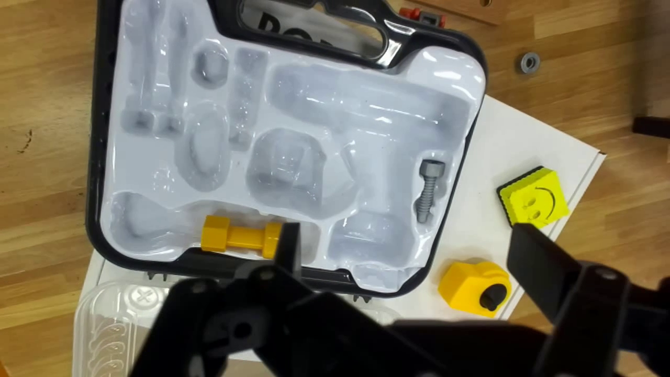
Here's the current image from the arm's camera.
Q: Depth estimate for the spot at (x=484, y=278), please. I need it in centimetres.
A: Close to 37 centimetres.
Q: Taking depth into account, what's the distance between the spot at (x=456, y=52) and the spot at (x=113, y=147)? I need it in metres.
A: It's about 0.26 metres.
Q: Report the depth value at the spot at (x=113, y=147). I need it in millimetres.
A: Roughly 277 millimetres from the viewpoint.
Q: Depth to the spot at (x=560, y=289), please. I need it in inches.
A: It's 5 inches away.
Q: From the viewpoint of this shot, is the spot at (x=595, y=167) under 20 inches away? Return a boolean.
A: True
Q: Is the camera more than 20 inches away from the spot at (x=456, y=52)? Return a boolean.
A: False
